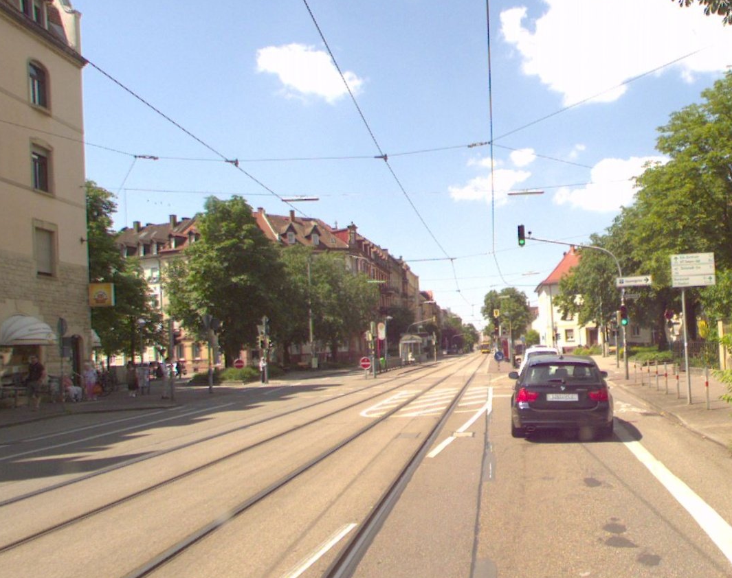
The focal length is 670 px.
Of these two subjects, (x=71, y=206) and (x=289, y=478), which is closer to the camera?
(x=289, y=478)

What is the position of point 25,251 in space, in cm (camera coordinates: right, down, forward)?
(-1270, -130, 3068)

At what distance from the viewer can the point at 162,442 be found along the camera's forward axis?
1458 cm

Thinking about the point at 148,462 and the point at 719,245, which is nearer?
the point at 148,462

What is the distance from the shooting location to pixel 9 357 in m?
34.7

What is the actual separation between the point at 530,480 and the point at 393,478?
5.43 feet

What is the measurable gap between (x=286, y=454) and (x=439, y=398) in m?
10.5

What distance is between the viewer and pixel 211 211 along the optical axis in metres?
53.0

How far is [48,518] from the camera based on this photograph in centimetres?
760

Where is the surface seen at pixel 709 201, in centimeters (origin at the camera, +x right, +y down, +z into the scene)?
(2082, -539, 3696)

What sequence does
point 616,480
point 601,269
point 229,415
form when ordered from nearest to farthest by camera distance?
1. point 616,480
2. point 229,415
3. point 601,269

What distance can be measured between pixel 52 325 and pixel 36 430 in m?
11.7

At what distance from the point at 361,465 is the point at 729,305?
56.8 feet

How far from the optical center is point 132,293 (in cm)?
4942

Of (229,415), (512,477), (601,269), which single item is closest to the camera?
(512,477)

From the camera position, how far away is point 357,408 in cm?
1884

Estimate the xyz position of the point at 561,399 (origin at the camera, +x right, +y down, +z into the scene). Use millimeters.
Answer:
(3085, 1700, 9891)

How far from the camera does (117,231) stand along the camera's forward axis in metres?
41.9

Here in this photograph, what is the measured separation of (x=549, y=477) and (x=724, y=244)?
33593 mm

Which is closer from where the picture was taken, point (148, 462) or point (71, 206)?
point (148, 462)

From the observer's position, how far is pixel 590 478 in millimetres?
7209

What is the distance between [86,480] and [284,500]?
3.99 metres

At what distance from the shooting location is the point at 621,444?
9666 mm
